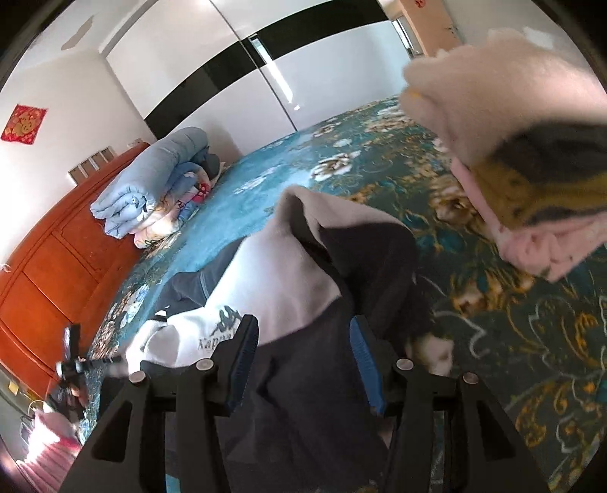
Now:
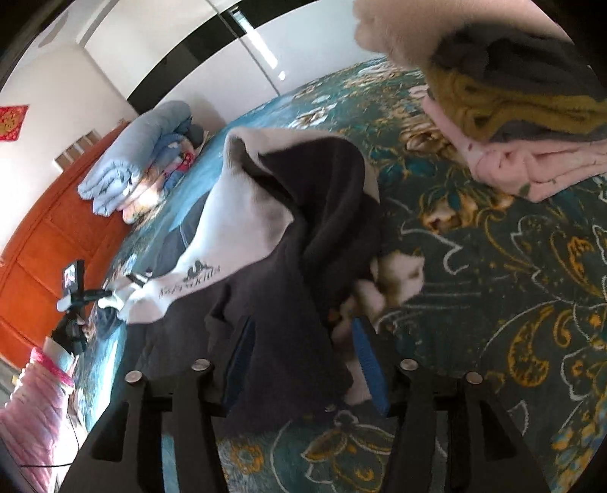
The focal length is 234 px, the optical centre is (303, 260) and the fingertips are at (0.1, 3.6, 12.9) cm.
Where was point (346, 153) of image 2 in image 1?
[403, 241]
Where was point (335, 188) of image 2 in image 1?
[387, 273]
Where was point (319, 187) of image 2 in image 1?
[370, 268]
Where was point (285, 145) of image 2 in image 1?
[348, 222]
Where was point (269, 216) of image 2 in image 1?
[314, 286]
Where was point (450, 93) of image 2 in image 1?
[494, 182]
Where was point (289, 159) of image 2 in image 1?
[347, 237]
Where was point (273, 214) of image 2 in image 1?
[319, 285]
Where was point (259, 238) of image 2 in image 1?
[301, 307]
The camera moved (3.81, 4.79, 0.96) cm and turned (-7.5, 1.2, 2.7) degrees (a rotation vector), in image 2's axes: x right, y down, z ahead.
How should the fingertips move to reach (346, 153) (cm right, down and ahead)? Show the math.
Match in image 1: (403, 241)
Lens distortion: too large to triangulate
Depth ≈ 18.8 cm
Right of the camera ≈ 3.8 cm
Down from the camera ≈ -9.5 cm
From the fingertips = (right, down, depth) - fingertips = (3.8, -9.5, 18.8) - (0.1, 3.6, 12.9) = (3.7, -13.1, 5.9) cm
Between the fingers? no
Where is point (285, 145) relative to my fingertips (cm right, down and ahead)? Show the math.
Match in image 1: (348, 222)
Lens distortion: too large to triangulate
Depth ≈ 19.5 cm
Right of the camera ≈ -1.7 cm
Down from the camera ≈ -10.6 cm
From the fingertips = (right, down, depth) - fingertips = (-1.7, -10.6, 19.5) - (0.1, 3.6, 12.9) = (-1.8, -14.2, 6.6) cm
Between the fingers? no
